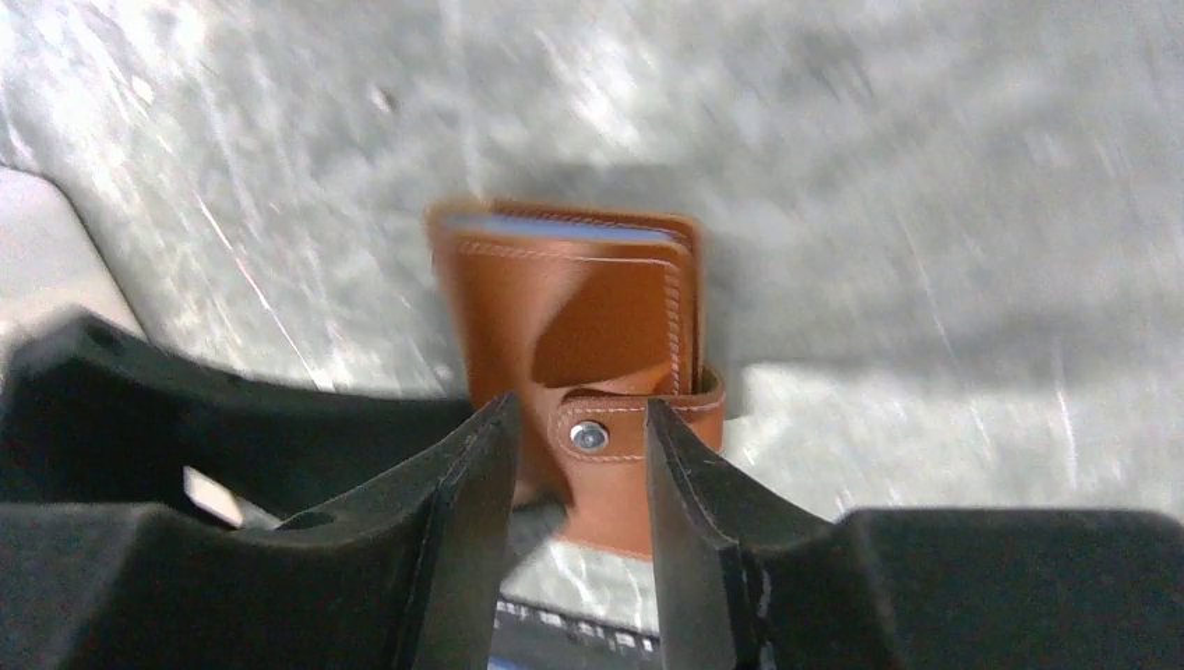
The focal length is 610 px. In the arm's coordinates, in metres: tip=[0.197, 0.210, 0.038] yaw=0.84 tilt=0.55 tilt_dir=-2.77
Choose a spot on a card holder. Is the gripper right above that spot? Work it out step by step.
Card holder: pixel (573, 306)
Spot straight below the gripper: (596, 388)
Gap right in the image ≈ -0.007 m
Gap up in the image ≈ 0.022 m
Image right, in the arm's axes = (cos(yaw), sin(yaw)) = (cos(0.84), sin(0.84)) = (0.667, 0.745)
Image up, in the arm's axes = (-sin(yaw), cos(yaw)) = (-0.745, 0.667)
Move = gap right * image right + gap up * image up = -0.007 * (0.667, 0.745) + 0.022 * (-0.745, 0.667) = (-0.021, 0.009) m
Goal = tip + move = (0.197, 0.210) + (-0.021, 0.009) = (0.176, 0.219) m
Length of the move = sqrt((-0.021)^2 + 0.009^2) = 0.023 m
Lined up (within 0.02 m)? 0.023 >= 0.02, so no
